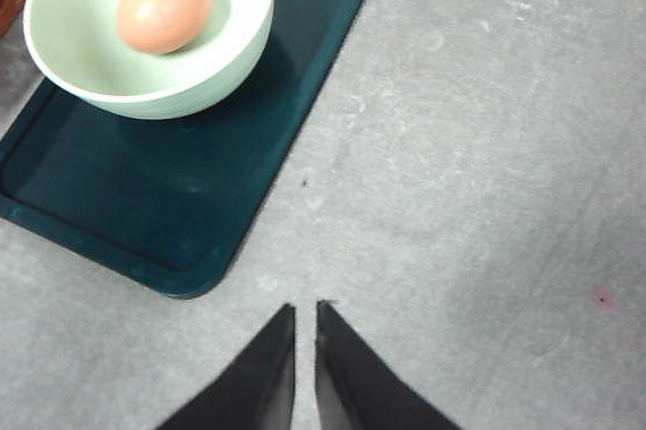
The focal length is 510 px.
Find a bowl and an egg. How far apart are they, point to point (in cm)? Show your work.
Bowl: pixel (76, 48), depth ≈ 28.4 cm
Egg: pixel (164, 8), depth ≈ 28.5 cm
Gap in the image plane ≈ 5.3 cm
Depth gap = 28.5 − 28.4 = 0.1 cm
Straight-line distance = √(gap in the image plane² + depth gap²) = √(5.3² + 0.1²) = 5.3 cm
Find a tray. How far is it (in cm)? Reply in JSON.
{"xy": [152, 198], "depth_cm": 29.1}
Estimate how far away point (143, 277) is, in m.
0.27
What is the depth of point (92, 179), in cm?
30.0
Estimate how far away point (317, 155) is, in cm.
29.3
